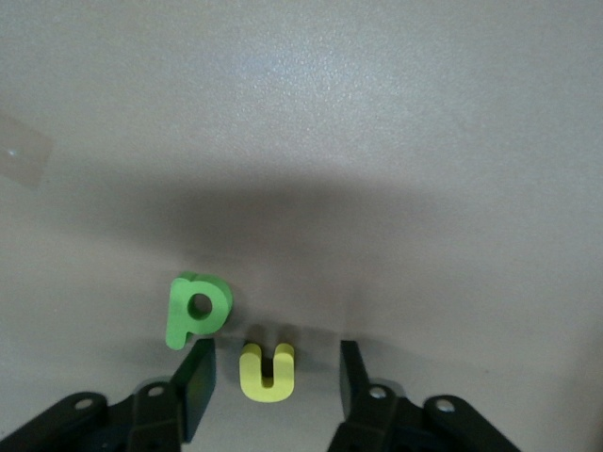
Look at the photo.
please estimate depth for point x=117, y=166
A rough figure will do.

approx. 6 in

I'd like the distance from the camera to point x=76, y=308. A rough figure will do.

approx. 6 in

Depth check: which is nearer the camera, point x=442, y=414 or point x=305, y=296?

point x=442, y=414

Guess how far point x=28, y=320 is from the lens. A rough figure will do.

approx. 6 in

